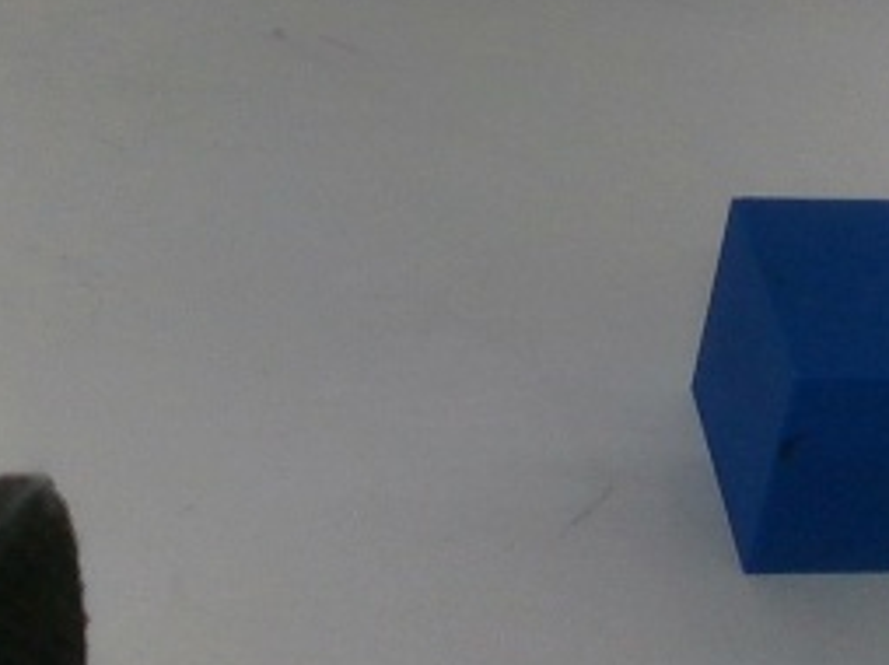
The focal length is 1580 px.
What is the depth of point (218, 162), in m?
0.392
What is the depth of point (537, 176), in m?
0.401
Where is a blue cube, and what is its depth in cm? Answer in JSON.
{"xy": [880, 383], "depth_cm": 27.2}
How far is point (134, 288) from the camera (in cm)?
35.3
